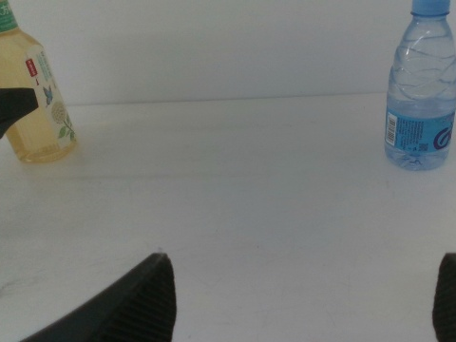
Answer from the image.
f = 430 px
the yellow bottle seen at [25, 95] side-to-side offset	262 mm left
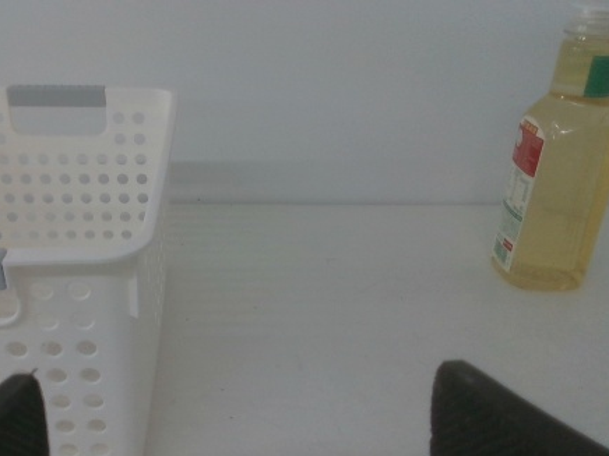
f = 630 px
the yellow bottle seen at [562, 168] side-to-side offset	231 mm right
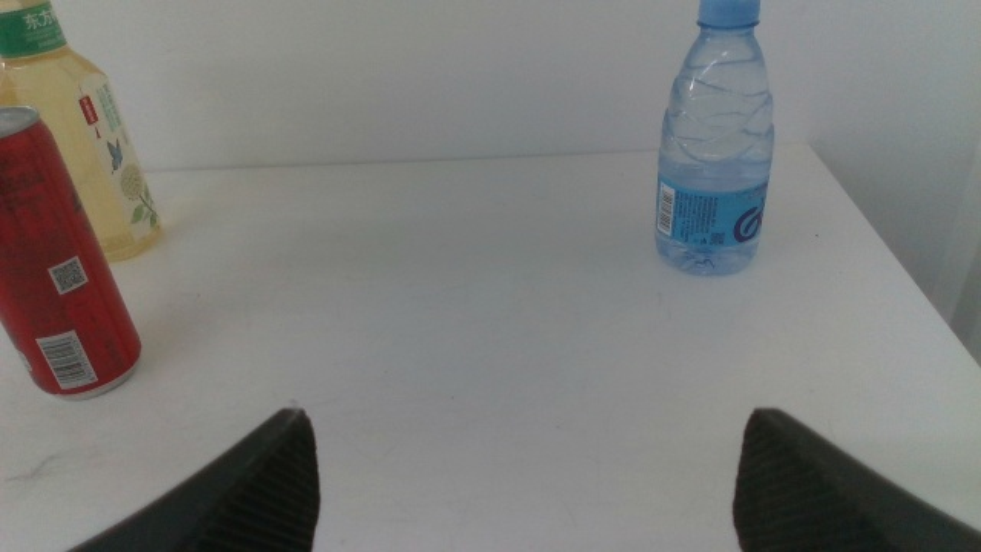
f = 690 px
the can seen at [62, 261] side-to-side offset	220 mm left
